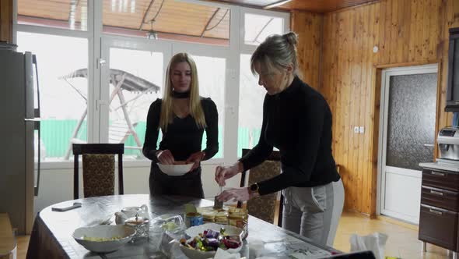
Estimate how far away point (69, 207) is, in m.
2.304
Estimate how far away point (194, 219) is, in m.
1.811
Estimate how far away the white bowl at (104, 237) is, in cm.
164.9
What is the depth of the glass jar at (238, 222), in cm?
179.1
